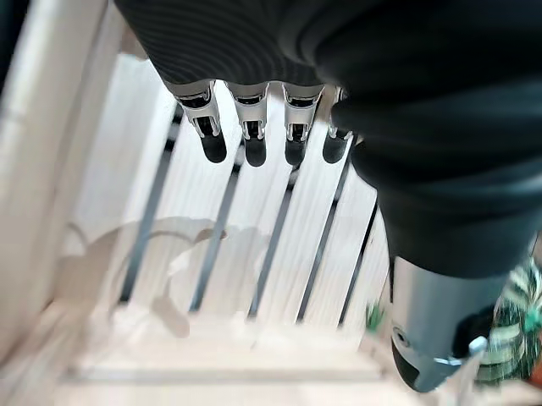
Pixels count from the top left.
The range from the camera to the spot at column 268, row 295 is 35.8 centimetres.
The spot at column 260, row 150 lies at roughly 17.3 centimetres from the camera.
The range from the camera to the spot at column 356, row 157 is 6.6 centimetres.
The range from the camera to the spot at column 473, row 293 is 6.1 centimetres.
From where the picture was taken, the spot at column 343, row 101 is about 6.2 centimetres away.
